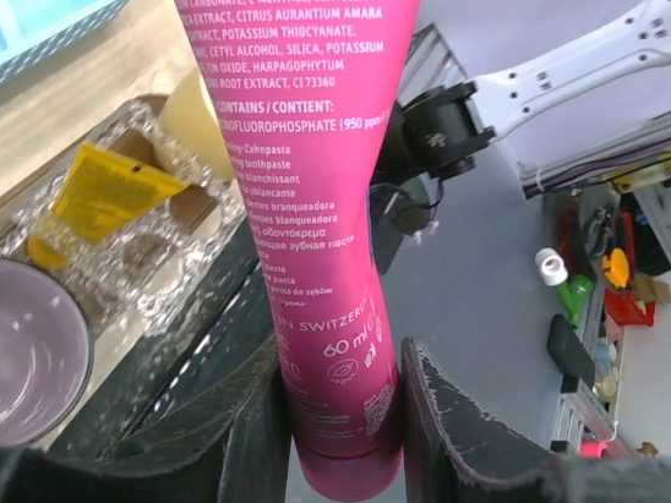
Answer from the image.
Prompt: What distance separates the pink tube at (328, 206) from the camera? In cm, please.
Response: Close to 8.0 centimeters.

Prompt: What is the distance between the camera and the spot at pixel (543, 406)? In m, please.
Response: Close to 0.740 meters.

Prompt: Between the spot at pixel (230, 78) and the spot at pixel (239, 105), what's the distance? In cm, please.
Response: About 0.4 centimeters, straight-line.

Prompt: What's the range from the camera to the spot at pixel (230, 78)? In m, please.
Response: Its depth is about 0.074 meters.

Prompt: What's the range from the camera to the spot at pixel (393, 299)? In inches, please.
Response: Depth: 23.0 inches.

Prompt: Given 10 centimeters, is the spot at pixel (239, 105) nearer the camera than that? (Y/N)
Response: Y

